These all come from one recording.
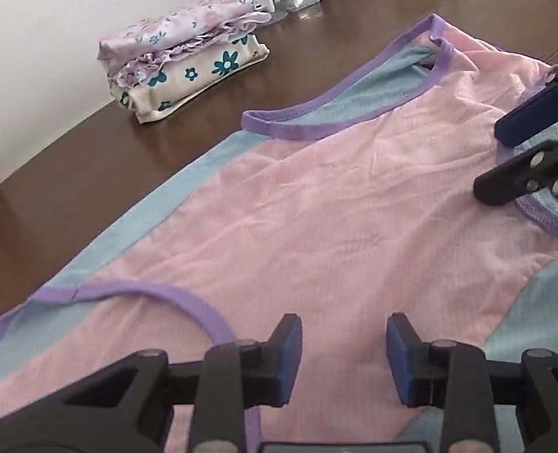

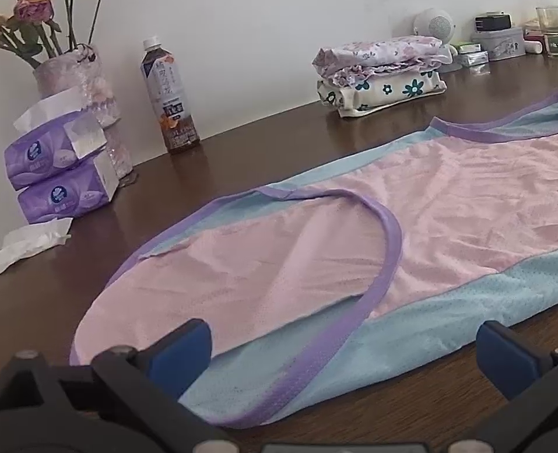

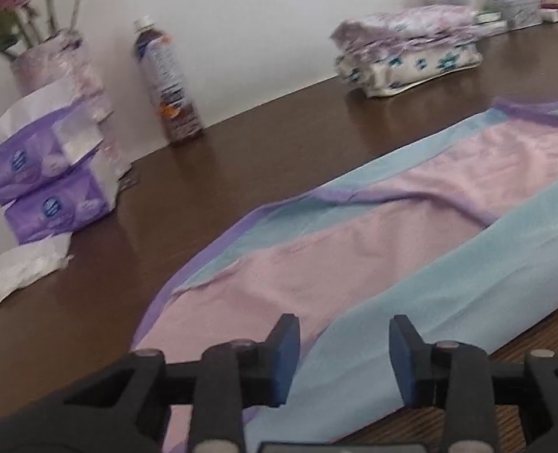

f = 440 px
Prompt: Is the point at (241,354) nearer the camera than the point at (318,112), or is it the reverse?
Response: the point at (241,354)

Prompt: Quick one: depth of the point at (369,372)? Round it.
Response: 19 cm

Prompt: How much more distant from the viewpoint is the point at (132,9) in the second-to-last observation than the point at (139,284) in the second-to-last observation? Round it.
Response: 37 cm

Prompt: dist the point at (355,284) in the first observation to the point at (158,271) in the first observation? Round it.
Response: 12 cm

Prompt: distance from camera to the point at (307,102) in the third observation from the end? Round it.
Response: 34 cm

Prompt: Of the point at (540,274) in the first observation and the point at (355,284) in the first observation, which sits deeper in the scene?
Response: the point at (355,284) in the first observation

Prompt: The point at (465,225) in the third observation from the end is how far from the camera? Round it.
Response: 19 cm

